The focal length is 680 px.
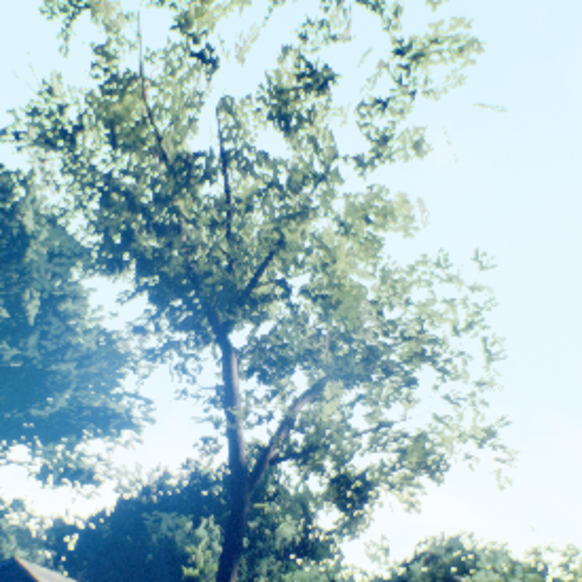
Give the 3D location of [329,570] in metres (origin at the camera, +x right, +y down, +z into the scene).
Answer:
(4.12, 31.13, 71.47)

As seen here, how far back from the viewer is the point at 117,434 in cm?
5189

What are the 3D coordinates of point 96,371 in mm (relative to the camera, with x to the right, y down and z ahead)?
(-14989, 6382, 50741)

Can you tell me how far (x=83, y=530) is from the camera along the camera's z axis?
65761 mm

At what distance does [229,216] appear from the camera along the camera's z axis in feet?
66.3

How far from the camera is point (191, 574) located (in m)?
55.0

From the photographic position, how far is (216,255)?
767 inches

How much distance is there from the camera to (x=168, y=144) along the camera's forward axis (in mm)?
20005

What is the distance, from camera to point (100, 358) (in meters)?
57.3

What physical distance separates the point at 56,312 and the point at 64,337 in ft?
7.26

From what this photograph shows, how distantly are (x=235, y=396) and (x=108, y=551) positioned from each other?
53721mm

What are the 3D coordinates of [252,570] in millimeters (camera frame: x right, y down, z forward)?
(-4071, 29385, 67163)

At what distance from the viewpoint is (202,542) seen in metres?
57.7

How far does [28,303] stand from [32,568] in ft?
84.4

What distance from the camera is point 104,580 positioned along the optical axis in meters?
61.9
